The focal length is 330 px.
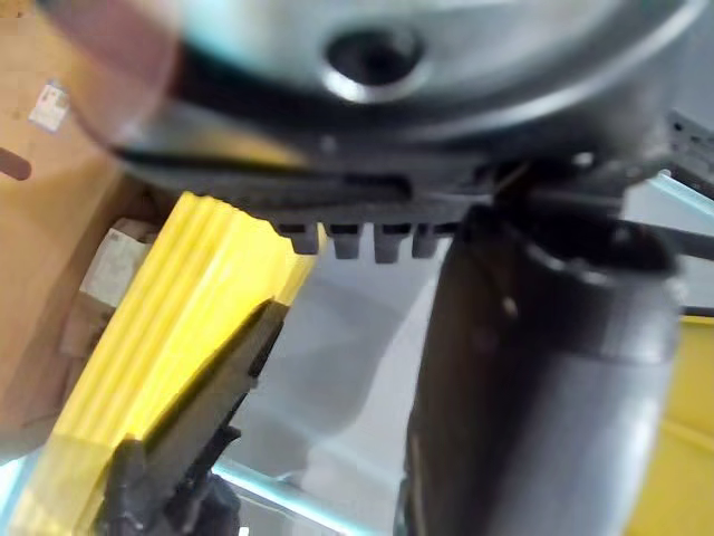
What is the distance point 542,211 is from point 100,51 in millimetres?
64

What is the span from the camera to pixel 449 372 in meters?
0.06

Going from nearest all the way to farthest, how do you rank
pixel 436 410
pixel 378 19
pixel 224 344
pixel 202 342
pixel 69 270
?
pixel 378 19 → pixel 436 410 → pixel 202 342 → pixel 224 344 → pixel 69 270

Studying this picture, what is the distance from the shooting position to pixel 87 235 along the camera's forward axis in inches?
16.03

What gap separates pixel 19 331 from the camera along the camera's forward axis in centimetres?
39.7

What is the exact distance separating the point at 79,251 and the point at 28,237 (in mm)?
73

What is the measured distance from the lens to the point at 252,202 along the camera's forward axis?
66 millimetres

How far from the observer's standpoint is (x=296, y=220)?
81 mm

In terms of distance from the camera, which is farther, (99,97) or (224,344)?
(224,344)

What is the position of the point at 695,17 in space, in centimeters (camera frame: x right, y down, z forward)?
(3.7, -3.1, 3.7)

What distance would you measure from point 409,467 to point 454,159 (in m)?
0.06

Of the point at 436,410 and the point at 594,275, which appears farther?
the point at 436,410

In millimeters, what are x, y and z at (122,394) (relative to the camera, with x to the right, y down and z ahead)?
(-186, 79, 250)

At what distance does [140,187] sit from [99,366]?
0.28m

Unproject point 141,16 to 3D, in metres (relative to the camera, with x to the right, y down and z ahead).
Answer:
(-0.028, -0.033, 0.039)

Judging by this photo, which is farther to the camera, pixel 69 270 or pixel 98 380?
pixel 69 270

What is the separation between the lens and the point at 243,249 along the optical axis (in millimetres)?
288

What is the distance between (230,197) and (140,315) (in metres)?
0.24

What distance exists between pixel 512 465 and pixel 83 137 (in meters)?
0.56

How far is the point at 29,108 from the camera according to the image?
405 millimetres

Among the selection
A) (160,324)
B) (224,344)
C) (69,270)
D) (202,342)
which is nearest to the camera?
(160,324)

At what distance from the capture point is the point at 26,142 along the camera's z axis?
0.41 metres

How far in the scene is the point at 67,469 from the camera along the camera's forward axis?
249 millimetres
